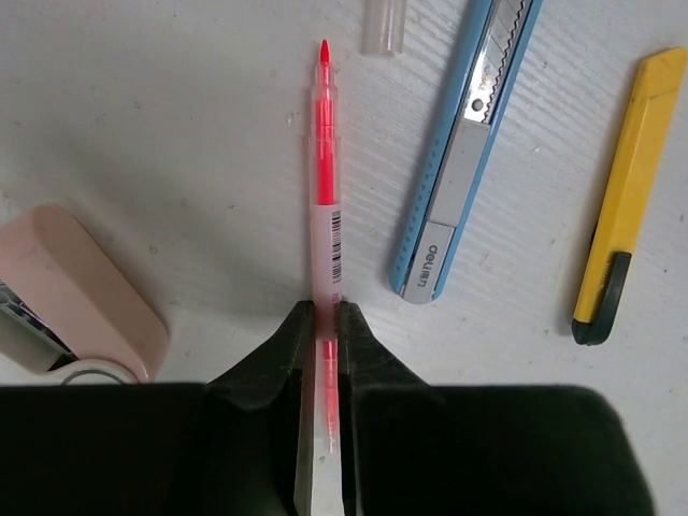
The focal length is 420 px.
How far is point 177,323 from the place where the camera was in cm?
14.7

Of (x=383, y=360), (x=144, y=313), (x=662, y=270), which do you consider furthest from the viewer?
(x=662, y=270)

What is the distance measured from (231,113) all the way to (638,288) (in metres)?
0.162

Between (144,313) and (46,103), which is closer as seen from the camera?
(46,103)

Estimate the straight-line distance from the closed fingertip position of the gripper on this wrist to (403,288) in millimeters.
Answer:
27

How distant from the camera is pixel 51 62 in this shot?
11.3 cm

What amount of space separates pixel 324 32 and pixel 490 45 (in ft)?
0.155

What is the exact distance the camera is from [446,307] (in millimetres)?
157

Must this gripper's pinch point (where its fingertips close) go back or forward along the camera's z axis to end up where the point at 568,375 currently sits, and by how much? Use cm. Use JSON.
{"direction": "forward", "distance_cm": 2.6}

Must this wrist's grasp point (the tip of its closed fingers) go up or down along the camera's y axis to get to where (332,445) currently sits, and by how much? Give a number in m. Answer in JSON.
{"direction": "down", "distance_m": 0.060}

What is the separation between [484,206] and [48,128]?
0.445 feet

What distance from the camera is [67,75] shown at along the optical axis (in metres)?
0.115

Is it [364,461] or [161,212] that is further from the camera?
[161,212]

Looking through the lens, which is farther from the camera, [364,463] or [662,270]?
[662,270]

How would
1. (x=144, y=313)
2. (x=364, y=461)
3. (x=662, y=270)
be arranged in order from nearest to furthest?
(x=364, y=461)
(x=144, y=313)
(x=662, y=270)

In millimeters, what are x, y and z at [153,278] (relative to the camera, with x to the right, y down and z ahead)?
(-65, 5, 140)

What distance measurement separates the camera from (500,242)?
0.148 metres

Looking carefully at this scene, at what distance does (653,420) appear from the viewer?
0.630ft

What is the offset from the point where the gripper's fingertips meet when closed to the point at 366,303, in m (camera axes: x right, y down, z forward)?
(0.013, -0.002, 0.003)

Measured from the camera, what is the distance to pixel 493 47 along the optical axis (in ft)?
0.387

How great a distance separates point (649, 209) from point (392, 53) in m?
0.108

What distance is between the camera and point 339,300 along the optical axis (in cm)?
14.6

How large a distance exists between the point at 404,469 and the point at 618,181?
0.143 m

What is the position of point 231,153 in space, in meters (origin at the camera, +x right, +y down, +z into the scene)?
(-0.035, -0.034, 0.127)

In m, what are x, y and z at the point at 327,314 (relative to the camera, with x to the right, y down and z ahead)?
(-0.007, 0.017, 0.145)

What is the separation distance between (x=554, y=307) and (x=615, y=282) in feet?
0.077

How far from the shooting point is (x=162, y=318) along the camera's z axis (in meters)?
0.146
